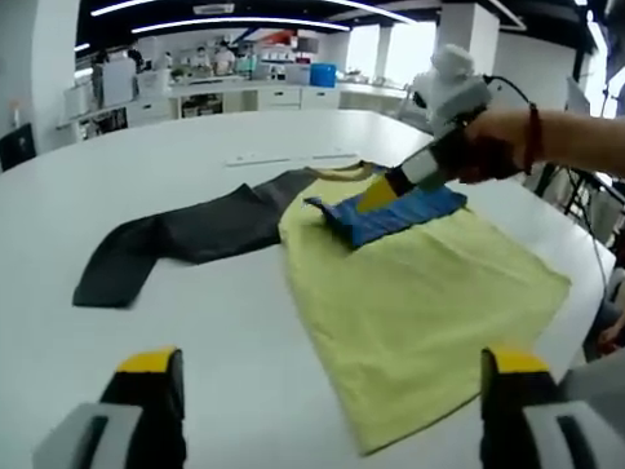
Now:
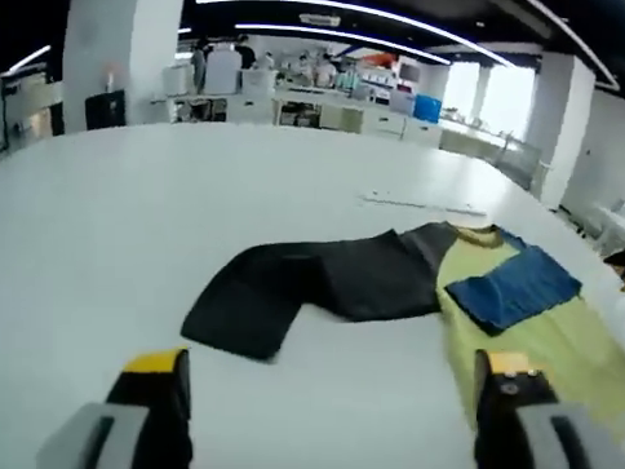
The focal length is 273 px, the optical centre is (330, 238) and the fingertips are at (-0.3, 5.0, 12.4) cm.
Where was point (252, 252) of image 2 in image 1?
[123, 228]
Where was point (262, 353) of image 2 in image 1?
[122, 302]
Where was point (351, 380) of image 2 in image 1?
[192, 309]
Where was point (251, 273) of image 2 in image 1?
[120, 245]
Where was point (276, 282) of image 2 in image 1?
[135, 247]
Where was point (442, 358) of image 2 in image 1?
[279, 280]
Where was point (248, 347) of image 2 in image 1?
[113, 300]
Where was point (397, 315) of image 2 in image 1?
[238, 251]
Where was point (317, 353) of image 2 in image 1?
[169, 294]
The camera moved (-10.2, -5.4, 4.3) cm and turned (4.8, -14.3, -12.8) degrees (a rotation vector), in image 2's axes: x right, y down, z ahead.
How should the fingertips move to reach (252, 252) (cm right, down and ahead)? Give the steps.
In image 1: (123, 228)
Lens distortion: too large to triangulate
Depth by eye ≈ 28.9 cm
Right of the camera ≈ -8.5 cm
Down from the camera ≈ 1.6 cm
From the fingertips = (right, down, depth) − fingertips = (-8.5, 1.6, 28.9) − (-0.3, 5.0, 12.4) = (-8.2, -3.4, 16.5) cm
Between the fingers? no
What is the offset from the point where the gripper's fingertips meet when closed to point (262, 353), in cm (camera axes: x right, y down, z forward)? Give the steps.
In image 1: (122, 302)
Lens distortion: too large to triangulate
Depth by eye ≈ 20.5 cm
Right of the camera ≈ -5.6 cm
Down from the camera ≈ 9.5 cm
From the fingertips = (right, down, depth) − fingertips = (-5.6, 9.5, 20.5) − (-0.3, 5.0, 12.4) = (-5.3, 4.5, 8.1) cm
Between the fingers? no
